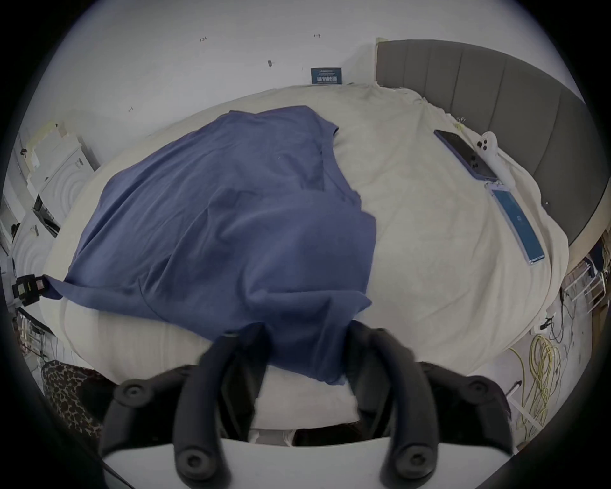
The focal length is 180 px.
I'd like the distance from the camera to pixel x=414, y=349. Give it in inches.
Looks like 4.2 in.
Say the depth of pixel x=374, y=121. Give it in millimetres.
The camera is 305 mm from pixel x=374, y=121.
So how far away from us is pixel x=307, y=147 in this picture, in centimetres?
25.4 cm or so.
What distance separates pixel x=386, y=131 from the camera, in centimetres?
I'd estimate 27.8 cm.
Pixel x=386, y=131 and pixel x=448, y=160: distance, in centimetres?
It's about 12.9 cm.
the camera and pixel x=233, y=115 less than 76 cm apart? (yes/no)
Yes
